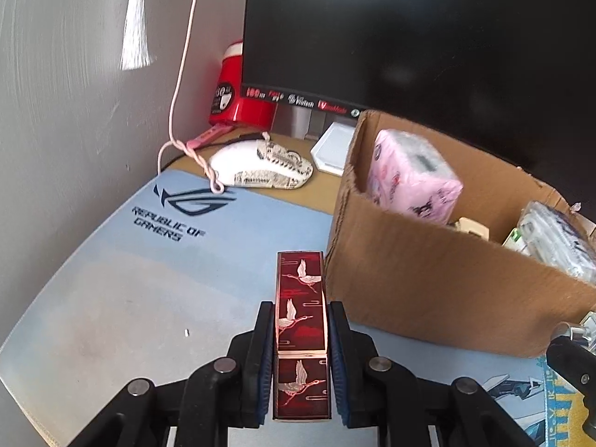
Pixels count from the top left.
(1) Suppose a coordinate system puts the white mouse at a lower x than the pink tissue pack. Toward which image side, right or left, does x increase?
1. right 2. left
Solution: 1
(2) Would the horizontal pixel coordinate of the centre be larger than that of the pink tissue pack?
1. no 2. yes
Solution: 1
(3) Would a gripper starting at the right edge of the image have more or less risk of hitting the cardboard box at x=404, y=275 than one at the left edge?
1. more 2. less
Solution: 1
